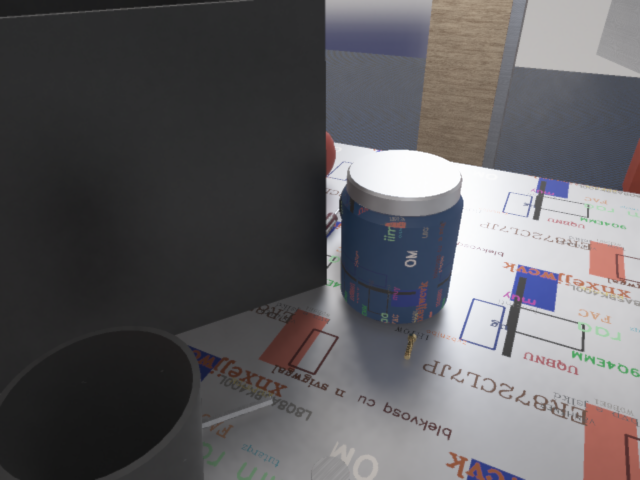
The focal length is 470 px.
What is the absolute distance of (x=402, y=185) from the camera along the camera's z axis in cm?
31.5

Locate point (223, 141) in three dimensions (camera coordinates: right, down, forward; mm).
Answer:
(-61, -62, 298)

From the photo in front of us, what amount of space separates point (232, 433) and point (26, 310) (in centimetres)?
14.8

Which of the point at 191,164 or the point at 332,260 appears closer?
the point at 191,164

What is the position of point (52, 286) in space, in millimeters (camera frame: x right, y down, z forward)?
(-165, 29, 292)

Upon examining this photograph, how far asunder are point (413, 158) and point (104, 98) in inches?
8.27

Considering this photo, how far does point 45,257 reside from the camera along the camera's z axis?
0.923ft

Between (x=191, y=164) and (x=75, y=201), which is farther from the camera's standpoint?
(x=191, y=164)

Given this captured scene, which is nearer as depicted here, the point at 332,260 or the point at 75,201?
the point at 75,201

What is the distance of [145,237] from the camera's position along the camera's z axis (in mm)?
305

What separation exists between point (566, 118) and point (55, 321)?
11.139 feet

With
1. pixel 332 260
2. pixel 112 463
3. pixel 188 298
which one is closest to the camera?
pixel 112 463

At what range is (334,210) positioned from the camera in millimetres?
510

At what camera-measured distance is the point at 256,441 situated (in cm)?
27.9

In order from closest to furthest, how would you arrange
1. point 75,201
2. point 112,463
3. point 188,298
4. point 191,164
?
point 112,463 → point 75,201 → point 191,164 → point 188,298

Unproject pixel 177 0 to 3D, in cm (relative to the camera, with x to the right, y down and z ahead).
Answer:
(-17.9, -30.2, 59.5)

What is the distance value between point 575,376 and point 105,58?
1.134ft

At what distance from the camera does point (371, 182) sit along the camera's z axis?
0.32 m

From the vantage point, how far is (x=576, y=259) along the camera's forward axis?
0.43m

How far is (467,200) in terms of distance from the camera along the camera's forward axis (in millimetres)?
525

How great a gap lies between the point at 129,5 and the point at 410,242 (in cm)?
48.8

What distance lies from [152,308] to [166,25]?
186 millimetres

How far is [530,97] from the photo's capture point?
3.47m
